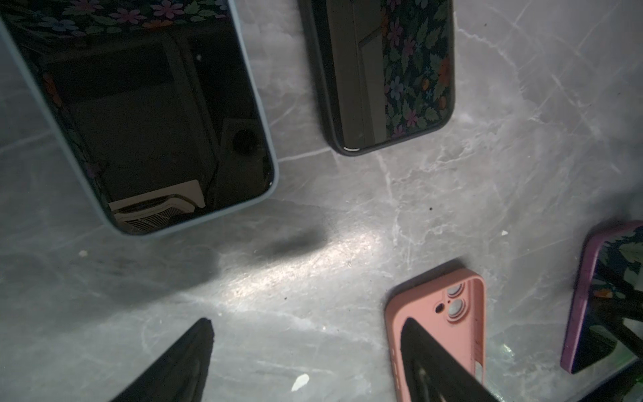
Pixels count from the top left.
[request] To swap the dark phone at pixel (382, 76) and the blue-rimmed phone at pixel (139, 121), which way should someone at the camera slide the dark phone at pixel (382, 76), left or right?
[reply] Left
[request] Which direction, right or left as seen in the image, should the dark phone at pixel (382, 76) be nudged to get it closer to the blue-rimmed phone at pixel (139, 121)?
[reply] Left
